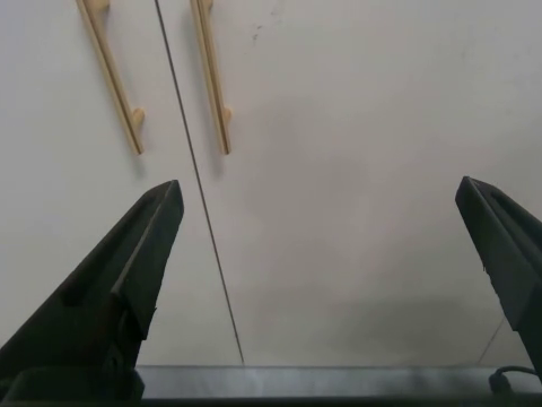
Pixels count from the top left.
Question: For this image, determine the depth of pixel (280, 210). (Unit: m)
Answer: About 0.405 meters from the camera.

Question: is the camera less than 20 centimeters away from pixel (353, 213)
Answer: no

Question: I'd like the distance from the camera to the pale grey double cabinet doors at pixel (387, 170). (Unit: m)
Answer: The pale grey double cabinet doors at pixel (387, 170) sits about 0.361 meters away.

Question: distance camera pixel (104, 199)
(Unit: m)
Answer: It's 0.406 meters away.

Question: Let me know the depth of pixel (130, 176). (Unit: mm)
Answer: Somewhere near 384 millimeters.

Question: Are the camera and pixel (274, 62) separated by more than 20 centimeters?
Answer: yes

